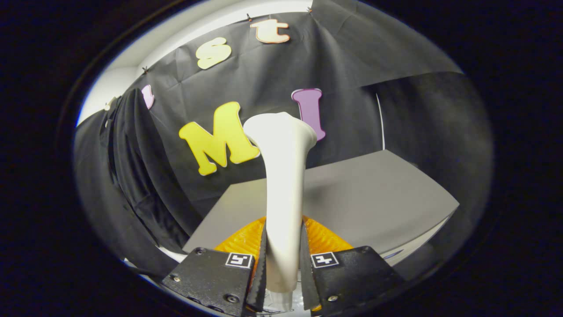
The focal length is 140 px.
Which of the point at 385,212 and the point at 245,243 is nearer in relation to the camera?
the point at 245,243

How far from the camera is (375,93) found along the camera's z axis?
1.572ft

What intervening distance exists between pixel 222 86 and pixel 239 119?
0.216 m

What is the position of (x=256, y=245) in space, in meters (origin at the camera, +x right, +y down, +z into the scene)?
(-0.021, 0.068, 0.081)

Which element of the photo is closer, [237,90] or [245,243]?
[245,243]

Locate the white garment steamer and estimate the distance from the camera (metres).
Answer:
(283, 185), 0.126 metres

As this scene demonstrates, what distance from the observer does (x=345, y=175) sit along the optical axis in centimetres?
30.1

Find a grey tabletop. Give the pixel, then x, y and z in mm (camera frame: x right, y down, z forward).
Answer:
[374,198], at (148, 73, 195)

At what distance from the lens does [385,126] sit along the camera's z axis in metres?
0.526

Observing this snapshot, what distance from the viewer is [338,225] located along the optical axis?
0.172 metres

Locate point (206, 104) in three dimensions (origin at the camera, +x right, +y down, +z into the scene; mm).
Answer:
(-369, -301, 541)

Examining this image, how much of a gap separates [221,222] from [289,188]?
0.706ft

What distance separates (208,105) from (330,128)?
588 mm

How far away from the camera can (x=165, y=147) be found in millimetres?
579

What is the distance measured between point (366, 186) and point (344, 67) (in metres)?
0.593

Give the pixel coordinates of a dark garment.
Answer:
[132, 176]

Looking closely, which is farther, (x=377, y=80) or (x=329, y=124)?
(x=329, y=124)

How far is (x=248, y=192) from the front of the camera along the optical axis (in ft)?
1.181

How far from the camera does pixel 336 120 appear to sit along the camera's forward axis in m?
0.598

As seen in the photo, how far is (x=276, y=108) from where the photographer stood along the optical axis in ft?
1.896
